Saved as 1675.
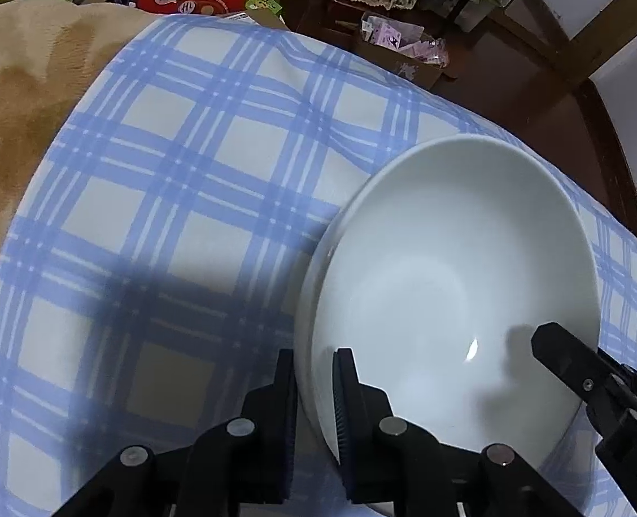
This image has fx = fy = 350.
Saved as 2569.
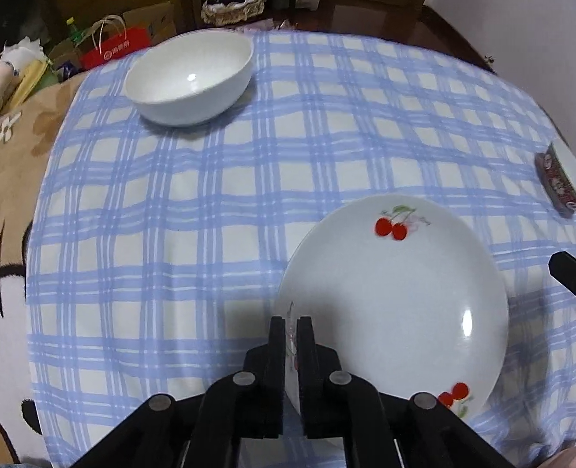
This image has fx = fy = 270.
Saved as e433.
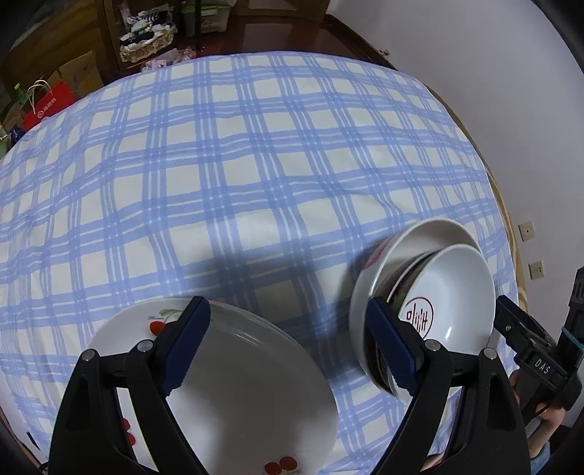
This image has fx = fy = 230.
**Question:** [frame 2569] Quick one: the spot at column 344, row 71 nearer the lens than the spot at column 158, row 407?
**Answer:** no

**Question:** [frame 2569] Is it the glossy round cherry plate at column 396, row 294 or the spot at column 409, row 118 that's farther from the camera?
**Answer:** the spot at column 409, row 118

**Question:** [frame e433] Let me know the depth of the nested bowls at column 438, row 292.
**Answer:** 0.152 m

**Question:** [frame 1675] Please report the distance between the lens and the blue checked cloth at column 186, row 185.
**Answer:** 0.141 m

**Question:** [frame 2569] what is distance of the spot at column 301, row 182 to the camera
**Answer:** 0.228 m

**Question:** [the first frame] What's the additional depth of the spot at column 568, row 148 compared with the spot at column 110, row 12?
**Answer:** 0.973 m

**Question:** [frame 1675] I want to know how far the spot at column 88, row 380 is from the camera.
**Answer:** 0.102 m

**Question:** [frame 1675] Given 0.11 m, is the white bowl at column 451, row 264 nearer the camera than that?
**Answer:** no

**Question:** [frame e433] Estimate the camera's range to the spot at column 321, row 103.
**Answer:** 0.227 m

